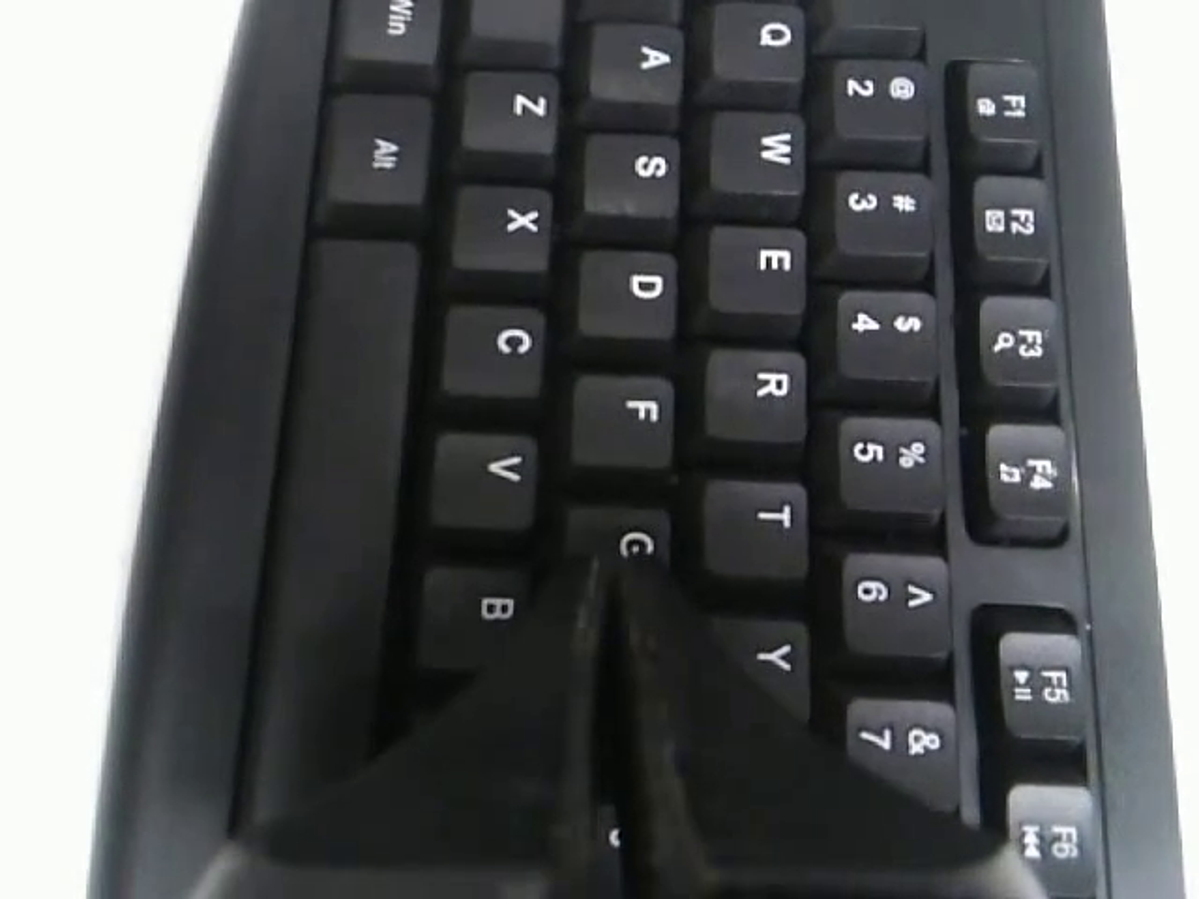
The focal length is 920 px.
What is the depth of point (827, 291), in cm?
13.7
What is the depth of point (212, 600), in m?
0.129
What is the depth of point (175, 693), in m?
0.127
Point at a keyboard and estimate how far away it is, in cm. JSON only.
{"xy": [739, 291], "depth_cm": 13.6}
